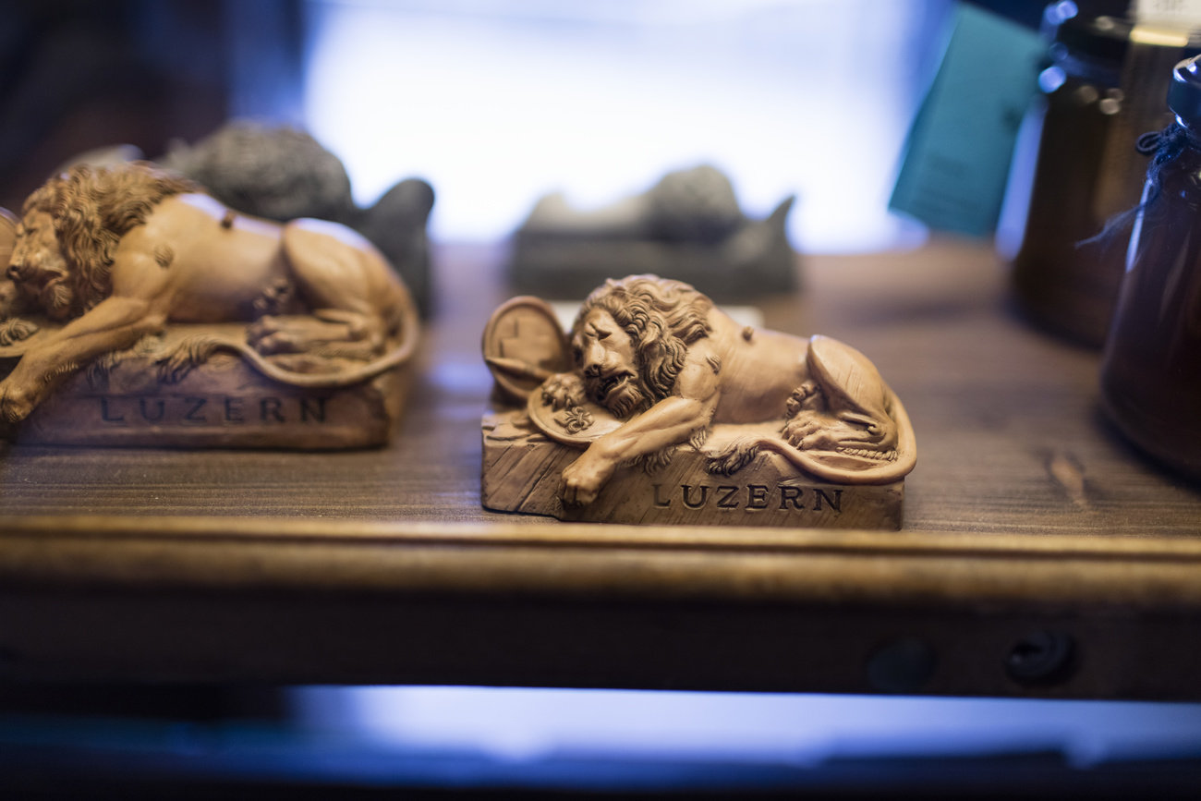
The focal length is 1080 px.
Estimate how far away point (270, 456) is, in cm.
29.6
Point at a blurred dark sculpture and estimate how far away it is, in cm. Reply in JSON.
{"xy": [299, 190], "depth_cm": 36.0}
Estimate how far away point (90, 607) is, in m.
0.239
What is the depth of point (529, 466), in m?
0.265
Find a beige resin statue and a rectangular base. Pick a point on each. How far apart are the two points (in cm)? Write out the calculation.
Beige resin statue: pixel (689, 409), depth ≈ 25.8 cm
Rectangular base: pixel (675, 489), depth ≈ 25.9 cm
Gap across the image ≈ 1.9 cm
Depth gap = 25.9 − 25.8 = 0.1 cm
Distance = √(gap across the image² + depth gap²) = √(1.9² + 0.1²) = 1.9 cm
